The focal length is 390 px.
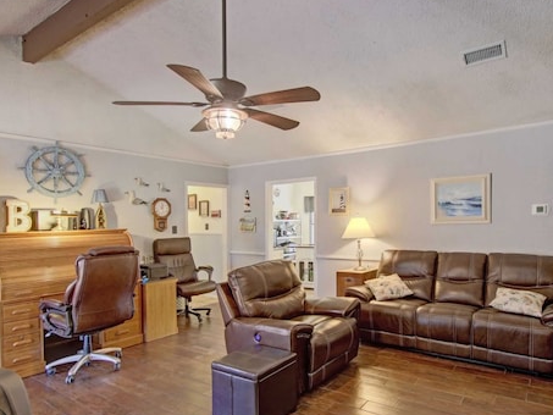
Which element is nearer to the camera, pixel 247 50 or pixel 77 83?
pixel 247 50

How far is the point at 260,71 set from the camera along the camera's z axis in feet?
14.0

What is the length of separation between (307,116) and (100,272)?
3.05m

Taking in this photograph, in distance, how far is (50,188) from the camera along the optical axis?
4971mm

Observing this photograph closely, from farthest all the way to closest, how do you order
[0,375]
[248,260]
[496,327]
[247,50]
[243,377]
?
[248,260], [247,50], [496,327], [243,377], [0,375]

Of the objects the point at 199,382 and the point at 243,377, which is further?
the point at 199,382

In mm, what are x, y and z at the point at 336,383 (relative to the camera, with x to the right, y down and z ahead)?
(515, 1503, 3183)

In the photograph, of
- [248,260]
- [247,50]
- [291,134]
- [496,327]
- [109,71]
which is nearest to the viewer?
[496,327]

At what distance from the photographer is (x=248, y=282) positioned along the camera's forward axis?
3.43m

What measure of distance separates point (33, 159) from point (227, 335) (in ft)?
10.9

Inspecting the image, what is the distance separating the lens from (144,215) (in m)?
5.97

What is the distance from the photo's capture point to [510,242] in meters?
4.24

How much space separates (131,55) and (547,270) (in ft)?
16.1

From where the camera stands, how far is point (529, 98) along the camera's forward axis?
3.74 meters

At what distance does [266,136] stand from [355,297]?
111 inches

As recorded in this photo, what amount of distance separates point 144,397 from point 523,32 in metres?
4.21

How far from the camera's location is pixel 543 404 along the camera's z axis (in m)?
2.66

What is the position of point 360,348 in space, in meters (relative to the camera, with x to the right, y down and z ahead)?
(0.93, 1.54, 4.07)

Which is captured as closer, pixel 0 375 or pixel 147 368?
pixel 0 375

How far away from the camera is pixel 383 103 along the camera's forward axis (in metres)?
4.38

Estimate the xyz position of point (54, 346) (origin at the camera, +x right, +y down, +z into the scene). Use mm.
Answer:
(-2504, 1585, 4562)

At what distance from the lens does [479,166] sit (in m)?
4.50

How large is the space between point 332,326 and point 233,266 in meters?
4.15
